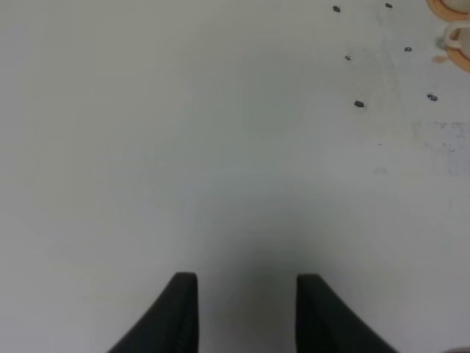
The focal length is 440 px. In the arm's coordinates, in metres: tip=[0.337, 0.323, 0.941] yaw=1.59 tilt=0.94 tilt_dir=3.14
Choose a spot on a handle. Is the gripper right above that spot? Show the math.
Handle: pixel (459, 25)
Going straight down, the gripper lands: below the image
Gap right in the image ≈ 0.215 m
Gap up in the image ≈ 0.306 m
Image right, in the arm's axes = (cos(yaw), sin(yaw)) = (cos(1.59), sin(1.59)) = (-0.019, 1.000)
Image up, in the arm's axes = (-sin(yaw), cos(yaw)) = (-1.000, -0.019)
Move = gap right * image right + gap up * image up = 0.215 * (-0.019, 1.000) + 0.306 * (-1.000, -0.019) = (-0.310, 0.209) m
Target = tip + move = (0.337, 0.323) + (-0.310, 0.209) = (0.027, 0.532) m
Length of the move = sqrt((-0.310)^2 + 0.209^2) = 0.374 m
Lined up (within 0.02 m)? 0.374 >= 0.02, so no
